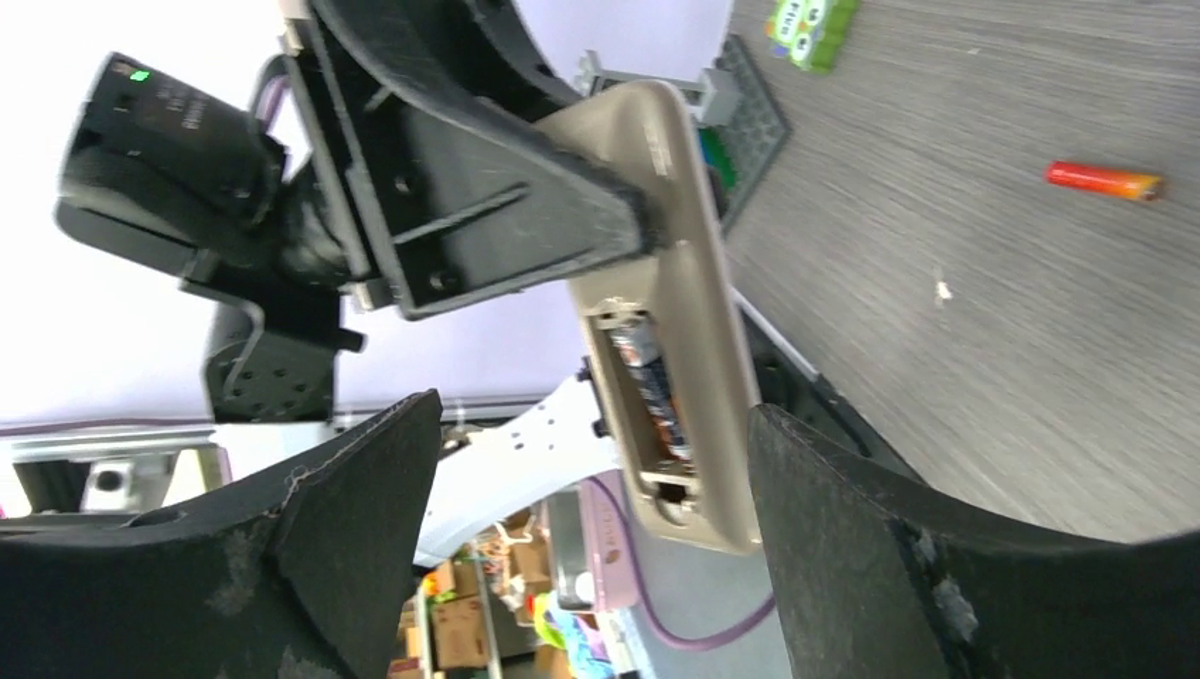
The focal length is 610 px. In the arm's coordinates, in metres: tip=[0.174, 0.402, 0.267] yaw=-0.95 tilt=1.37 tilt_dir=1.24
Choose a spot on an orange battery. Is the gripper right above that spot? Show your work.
Orange battery: pixel (1101, 180)
Where the gripper would land: (697, 408)
Gap right in the picture ≈ -0.029 m (measured in the arm's xy plane; from this camera angle, the point appears right of the landing spot)
Gap up in the picture ≈ 0.092 m
Picture right, in the arm's axes = (cos(yaw), sin(yaw)) = (cos(-0.95), sin(-0.95)) = (0.582, -0.813)
Picture up, in the arm's axes = (-sin(yaw), cos(yaw)) = (0.813, 0.582)
Move = gap right × picture right + gap up × picture up = -0.029 × (0.582, -0.813) + 0.092 × (0.813, 0.582) = (0.058, 0.077) m
Target = tip + move = (0.174, 0.402) + (0.058, 0.077) = (0.232, 0.479) m
Length of the move = √(0.058² + 0.077²) = 0.096 m
Lined up (within 0.02 m)? 0.096 ≥ 0.02, so no
